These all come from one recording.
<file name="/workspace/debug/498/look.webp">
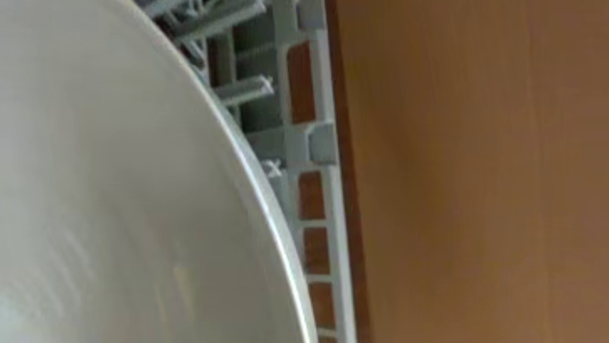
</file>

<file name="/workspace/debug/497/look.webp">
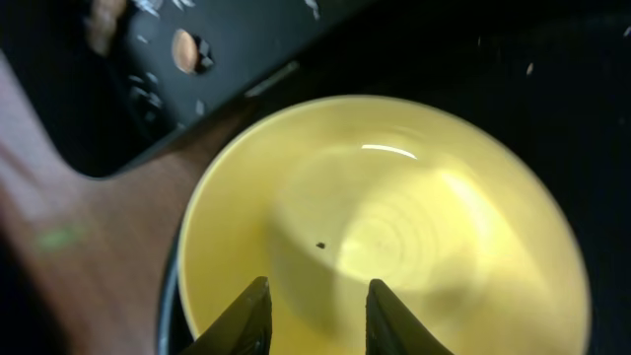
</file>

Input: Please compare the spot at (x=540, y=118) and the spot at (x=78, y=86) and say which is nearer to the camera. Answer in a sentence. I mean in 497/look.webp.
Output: That would be the spot at (x=540, y=118).
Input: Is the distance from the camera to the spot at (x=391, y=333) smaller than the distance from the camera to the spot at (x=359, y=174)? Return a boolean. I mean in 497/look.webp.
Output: true
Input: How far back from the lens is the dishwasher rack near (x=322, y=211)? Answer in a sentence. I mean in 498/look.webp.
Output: The camera is 40.4cm from the dishwasher rack near (x=322, y=211).
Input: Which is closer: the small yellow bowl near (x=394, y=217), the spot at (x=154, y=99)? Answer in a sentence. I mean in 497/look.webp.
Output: The small yellow bowl near (x=394, y=217) is closer to the camera.
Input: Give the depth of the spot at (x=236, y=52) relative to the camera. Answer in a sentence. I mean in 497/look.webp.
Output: It's 14.3cm away.
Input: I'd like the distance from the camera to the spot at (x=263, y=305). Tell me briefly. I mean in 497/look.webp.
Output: Roughly 8.8cm.
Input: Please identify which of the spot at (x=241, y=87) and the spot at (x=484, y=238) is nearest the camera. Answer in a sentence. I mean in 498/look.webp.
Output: The spot at (x=241, y=87) is nearer the lens.
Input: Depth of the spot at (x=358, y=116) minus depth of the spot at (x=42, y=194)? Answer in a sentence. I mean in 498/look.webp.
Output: The spot at (x=358, y=116) is 35.8cm farther back.
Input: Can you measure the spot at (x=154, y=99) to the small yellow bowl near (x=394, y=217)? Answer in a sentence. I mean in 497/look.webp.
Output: My estimate is 12.8cm.
